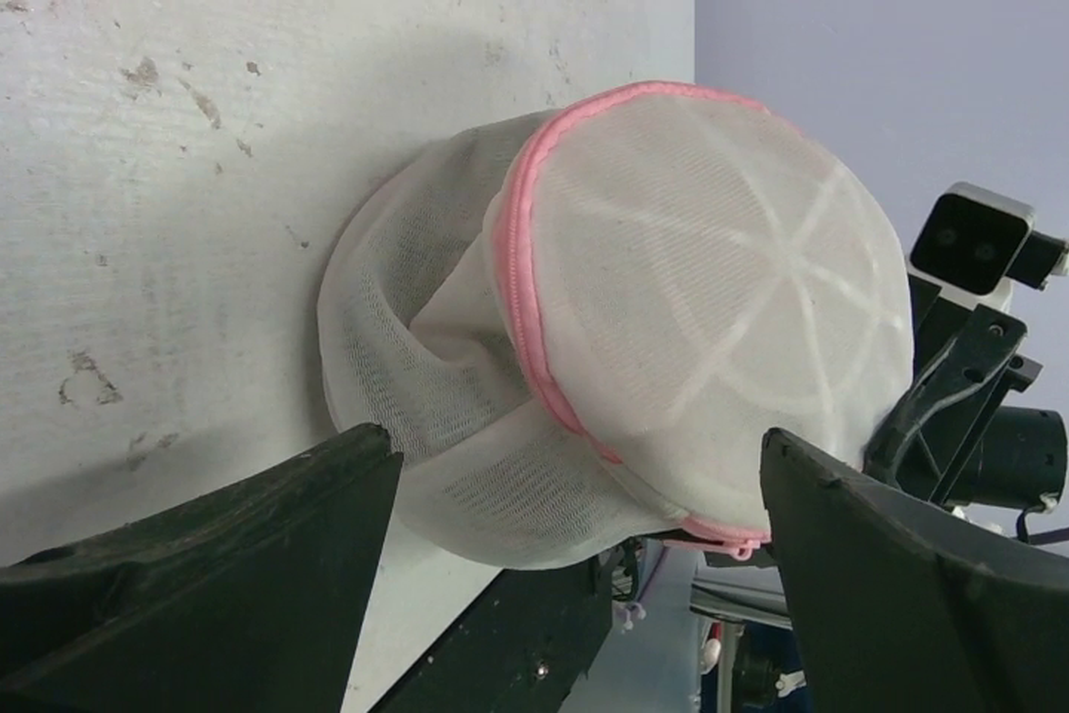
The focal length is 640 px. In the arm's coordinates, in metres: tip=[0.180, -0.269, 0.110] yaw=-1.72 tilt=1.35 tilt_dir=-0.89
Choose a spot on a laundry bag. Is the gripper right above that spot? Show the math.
Laundry bag: at (615, 296)
Where the gripper would land: (247, 412)
Error right in the picture ≈ 0.021 m
Error up in the picture ≈ 0.033 m
Picture right, in the arm's axes = (cos(yaw), sin(yaw)) = (cos(-1.72), sin(-1.72)) = (-0.149, -0.989)
Picture up, in the arm's axes = (-sin(yaw), cos(yaw)) = (0.989, -0.149)
Move = error right × picture right + error up × picture up = 0.021 × (-0.149, -0.989) + 0.033 × (0.989, -0.149) = (0.030, -0.026) m
Goal = tip + move = (0.180, -0.269) + (0.030, -0.026) = (0.210, -0.295) m
Length of the move = √(0.030² + (-0.026)²) = 0.040 m
Lined up (within 0.02 m)? 0.040 ≥ 0.02, so no
